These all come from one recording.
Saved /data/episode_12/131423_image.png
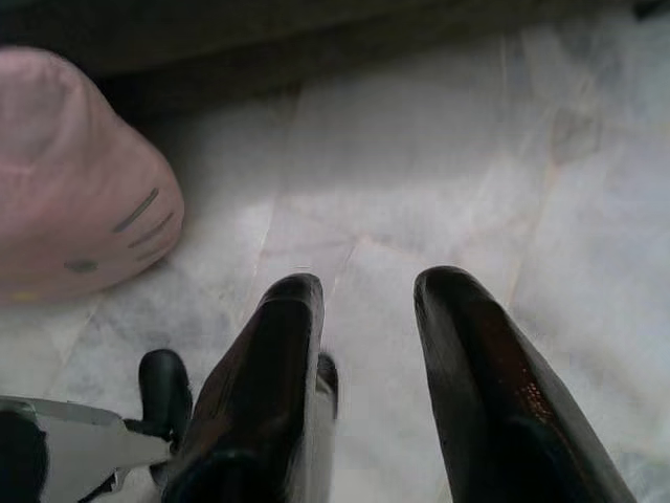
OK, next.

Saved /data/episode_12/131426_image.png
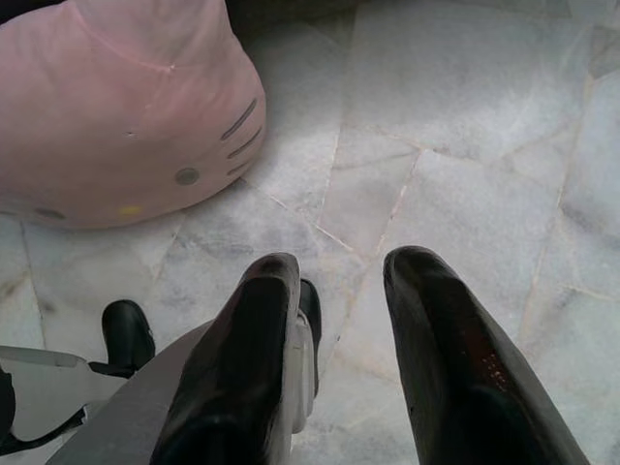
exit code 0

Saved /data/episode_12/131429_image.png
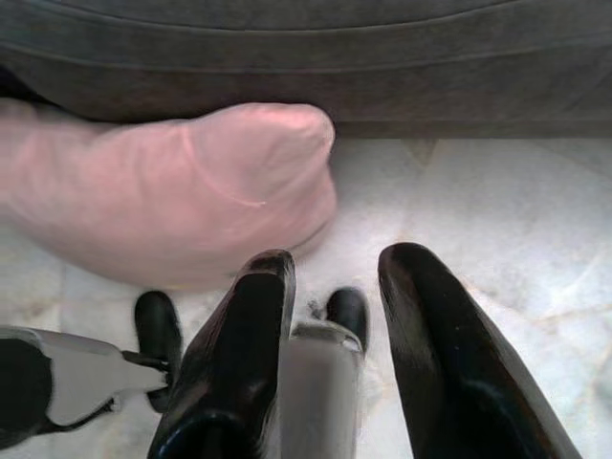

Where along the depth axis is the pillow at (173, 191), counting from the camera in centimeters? 37.3
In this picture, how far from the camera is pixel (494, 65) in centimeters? 31.3
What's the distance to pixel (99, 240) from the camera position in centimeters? 41.5
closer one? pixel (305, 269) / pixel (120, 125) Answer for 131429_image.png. pixel (120, 125)
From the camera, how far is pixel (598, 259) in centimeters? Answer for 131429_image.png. 63.4
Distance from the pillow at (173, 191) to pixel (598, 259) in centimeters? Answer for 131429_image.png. 66.8
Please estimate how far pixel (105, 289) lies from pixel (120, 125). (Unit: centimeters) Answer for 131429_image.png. 38.7
